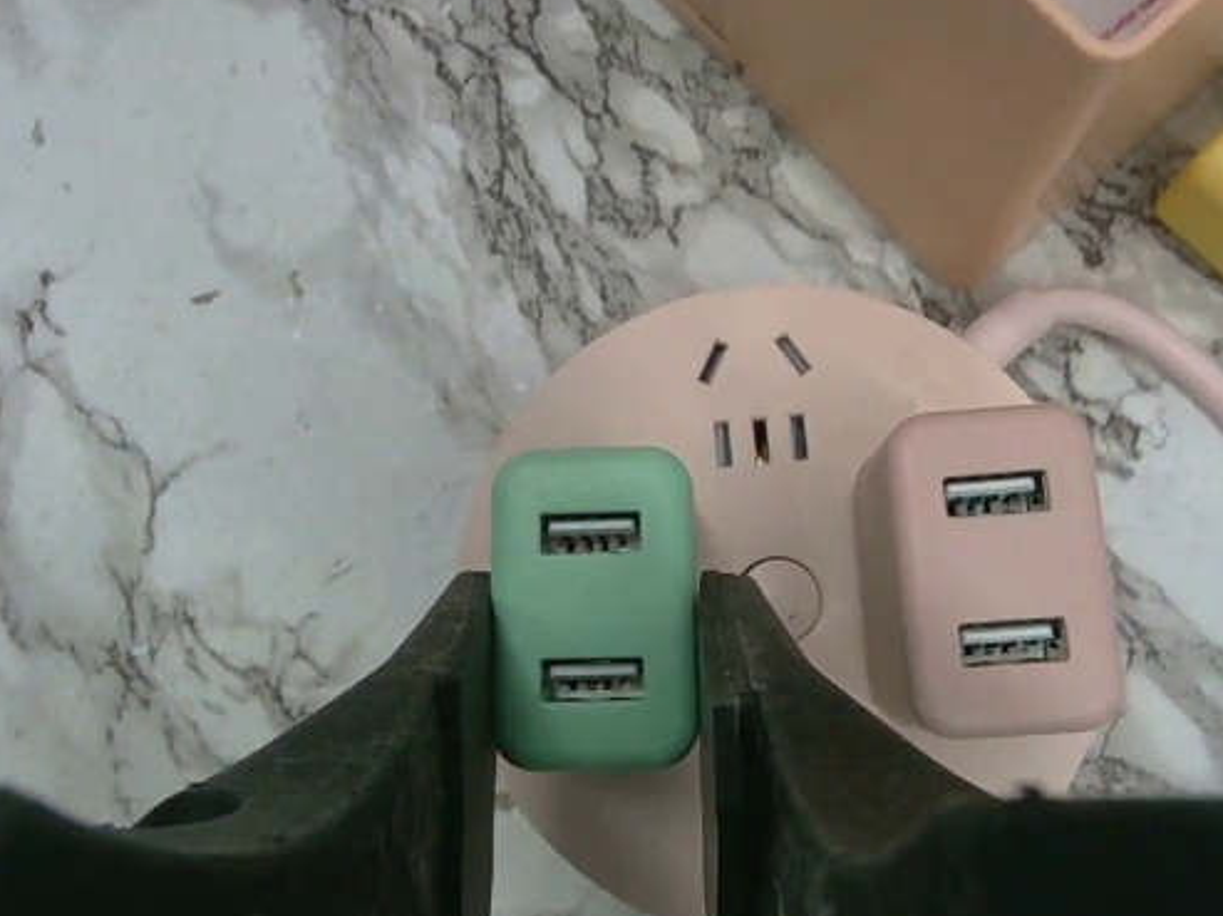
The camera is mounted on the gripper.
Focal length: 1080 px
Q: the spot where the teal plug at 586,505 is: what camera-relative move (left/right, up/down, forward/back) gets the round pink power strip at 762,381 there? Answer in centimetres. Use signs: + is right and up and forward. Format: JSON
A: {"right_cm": -2.6, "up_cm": -1.9, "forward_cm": -4.4}
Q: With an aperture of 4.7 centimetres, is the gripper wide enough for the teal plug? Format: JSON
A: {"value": true}
